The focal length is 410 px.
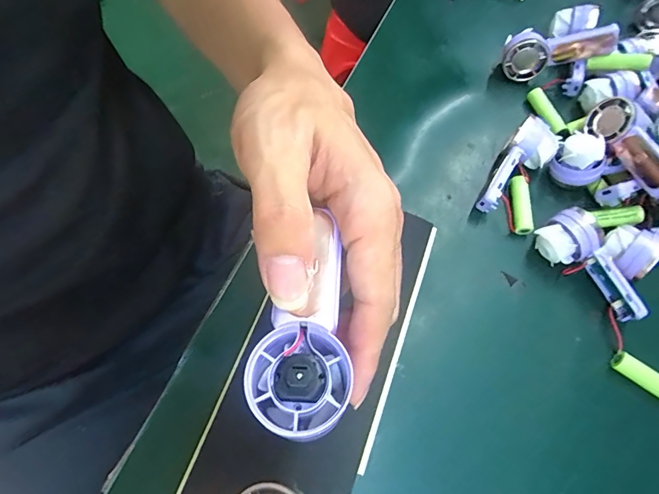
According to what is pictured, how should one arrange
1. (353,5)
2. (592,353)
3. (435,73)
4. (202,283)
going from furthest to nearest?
(353,5), (202,283), (435,73), (592,353)

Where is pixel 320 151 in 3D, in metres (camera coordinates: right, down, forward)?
(-0.004, -0.041, 0.175)

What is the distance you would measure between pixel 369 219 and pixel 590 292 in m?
0.252

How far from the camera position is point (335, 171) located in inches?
6.89

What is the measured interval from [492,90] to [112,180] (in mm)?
375

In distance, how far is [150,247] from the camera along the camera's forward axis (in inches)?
16.71

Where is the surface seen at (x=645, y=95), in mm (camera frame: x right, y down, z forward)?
(278, -133, 362)

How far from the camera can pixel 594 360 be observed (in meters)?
0.311

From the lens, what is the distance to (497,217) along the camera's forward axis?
0.355 m

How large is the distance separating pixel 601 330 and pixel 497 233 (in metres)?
0.106

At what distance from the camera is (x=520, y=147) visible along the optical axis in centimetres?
35.9

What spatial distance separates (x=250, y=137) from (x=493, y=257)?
254 mm

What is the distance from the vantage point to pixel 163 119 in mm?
411

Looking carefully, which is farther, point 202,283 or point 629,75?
point 202,283

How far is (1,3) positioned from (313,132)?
0.575 ft

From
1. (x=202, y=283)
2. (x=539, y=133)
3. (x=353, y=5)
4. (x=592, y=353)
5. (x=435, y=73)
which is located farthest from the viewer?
(x=353, y=5)

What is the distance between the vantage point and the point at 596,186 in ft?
1.153

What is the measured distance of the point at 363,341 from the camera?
175mm

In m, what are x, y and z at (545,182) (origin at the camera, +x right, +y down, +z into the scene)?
(0.197, -0.059, 0.375)

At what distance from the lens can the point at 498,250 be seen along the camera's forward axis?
35.0 centimetres

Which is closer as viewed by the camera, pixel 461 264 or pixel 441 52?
pixel 461 264

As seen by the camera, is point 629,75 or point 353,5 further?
point 353,5

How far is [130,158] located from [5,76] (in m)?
0.136
